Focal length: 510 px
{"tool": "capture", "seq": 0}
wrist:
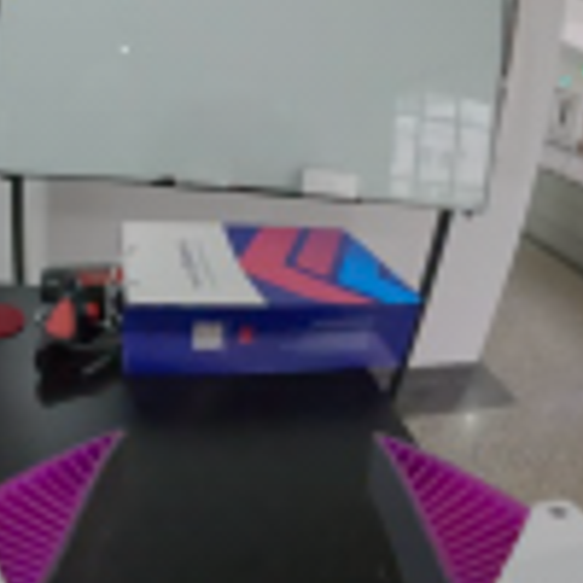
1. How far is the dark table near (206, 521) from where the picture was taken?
about 0.440 metres
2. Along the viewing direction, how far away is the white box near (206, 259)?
about 0.765 metres
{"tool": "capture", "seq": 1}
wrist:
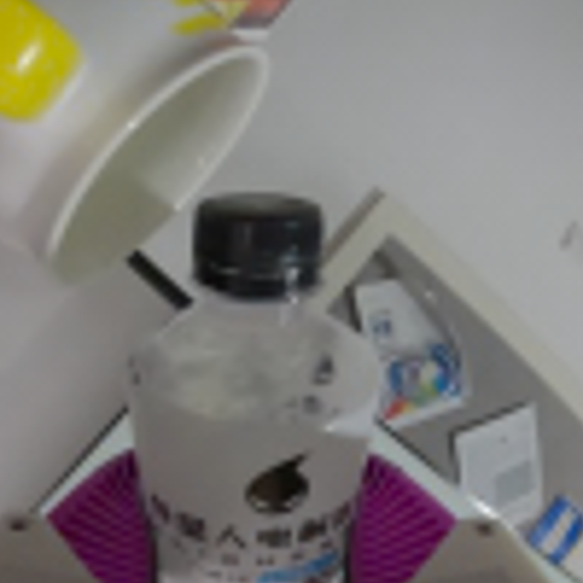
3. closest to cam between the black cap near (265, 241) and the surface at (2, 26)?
the surface at (2, 26)
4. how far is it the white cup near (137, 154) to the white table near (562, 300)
about 1.178 metres
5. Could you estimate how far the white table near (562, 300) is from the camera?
about 1.092 metres
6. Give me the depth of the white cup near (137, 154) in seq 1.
about 0.141 metres
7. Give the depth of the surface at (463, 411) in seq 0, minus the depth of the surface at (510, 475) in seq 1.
0.982 metres
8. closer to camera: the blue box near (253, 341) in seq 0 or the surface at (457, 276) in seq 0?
the blue box near (253, 341) in seq 0
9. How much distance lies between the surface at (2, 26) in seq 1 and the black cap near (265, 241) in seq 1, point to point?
about 0.060 metres
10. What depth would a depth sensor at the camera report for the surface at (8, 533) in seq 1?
about 0.089 metres
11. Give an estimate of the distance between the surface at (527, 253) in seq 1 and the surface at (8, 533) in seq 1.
about 1.169 metres
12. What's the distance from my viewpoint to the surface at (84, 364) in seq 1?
about 0.961 metres
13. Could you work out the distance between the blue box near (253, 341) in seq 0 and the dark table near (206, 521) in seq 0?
about 0.272 metres
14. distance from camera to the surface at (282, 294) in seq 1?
about 0.100 metres
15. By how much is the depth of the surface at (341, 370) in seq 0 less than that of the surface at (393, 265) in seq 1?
0.295 metres
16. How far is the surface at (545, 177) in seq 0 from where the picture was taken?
about 4.504 metres
